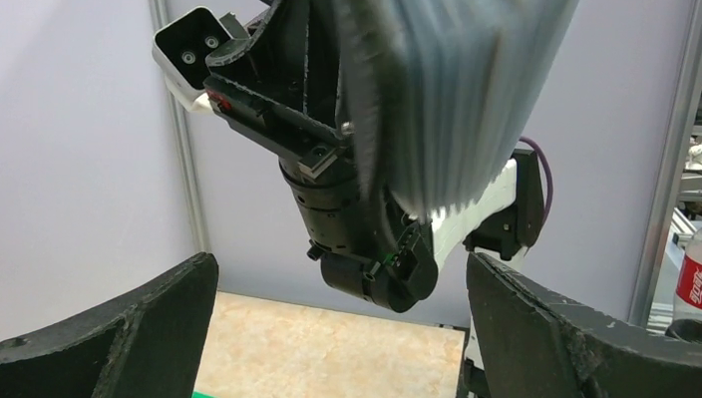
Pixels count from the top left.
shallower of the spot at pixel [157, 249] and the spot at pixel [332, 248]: the spot at pixel [332, 248]
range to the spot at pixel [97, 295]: 87.1 centimetres
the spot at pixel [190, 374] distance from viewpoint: 12.3 centimetres
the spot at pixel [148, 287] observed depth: 10.8 centimetres
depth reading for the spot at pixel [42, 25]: 72.4 centimetres
